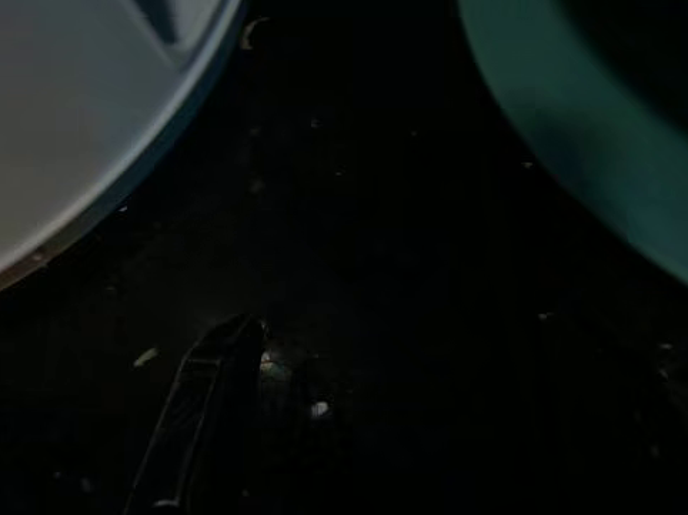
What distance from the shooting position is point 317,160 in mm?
135

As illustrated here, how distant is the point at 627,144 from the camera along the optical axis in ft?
0.375

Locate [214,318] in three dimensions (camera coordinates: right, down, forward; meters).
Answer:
(-0.028, 0.013, 0.127)

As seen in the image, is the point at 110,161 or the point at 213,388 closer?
the point at 213,388

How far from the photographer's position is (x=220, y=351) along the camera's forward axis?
0.294 ft

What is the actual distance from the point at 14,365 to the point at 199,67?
0.257ft

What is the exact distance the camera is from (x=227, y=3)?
0.134 meters

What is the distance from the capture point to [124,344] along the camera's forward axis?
12.8cm

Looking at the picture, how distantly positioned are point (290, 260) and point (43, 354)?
0.192ft

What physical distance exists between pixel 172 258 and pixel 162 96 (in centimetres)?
3.7

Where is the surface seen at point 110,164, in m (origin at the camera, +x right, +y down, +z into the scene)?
(-0.051, -0.020, 0.129)

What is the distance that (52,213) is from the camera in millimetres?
127

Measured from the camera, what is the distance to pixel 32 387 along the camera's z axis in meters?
0.127

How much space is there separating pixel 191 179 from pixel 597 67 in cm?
9.2

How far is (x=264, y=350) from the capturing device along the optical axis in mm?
113

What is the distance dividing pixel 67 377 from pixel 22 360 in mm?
12

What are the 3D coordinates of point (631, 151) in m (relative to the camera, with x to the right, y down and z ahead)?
(0.057, -0.021, 0.114)

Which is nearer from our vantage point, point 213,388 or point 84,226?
point 213,388

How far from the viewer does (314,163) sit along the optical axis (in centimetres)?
13.5

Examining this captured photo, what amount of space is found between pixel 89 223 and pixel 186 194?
0.022 meters
